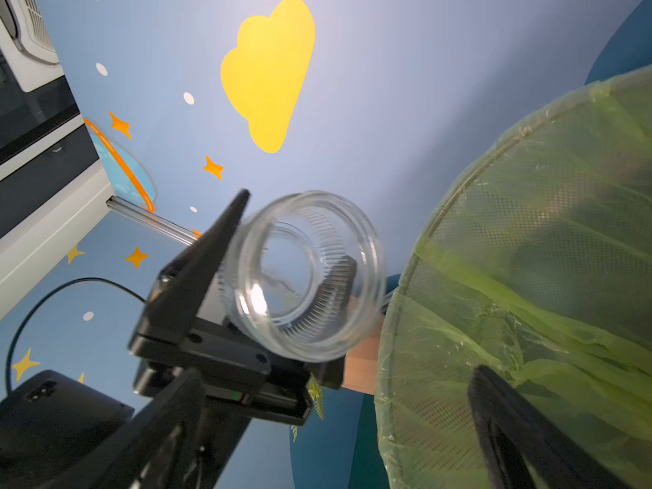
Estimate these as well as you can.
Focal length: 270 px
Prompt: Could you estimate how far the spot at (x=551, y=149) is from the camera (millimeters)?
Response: Somewhere near 196 millimeters.

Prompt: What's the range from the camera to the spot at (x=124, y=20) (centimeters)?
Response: Roughly 42.2 centimeters from the viewpoint.

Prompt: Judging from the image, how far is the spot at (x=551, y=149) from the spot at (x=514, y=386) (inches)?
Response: It's about 7.7 inches.

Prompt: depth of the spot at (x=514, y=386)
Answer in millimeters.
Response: 256 millimeters or so.

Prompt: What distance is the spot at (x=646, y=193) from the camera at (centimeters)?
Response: I'd estimate 18.8 centimeters.

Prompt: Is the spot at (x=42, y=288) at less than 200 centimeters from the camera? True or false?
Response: True

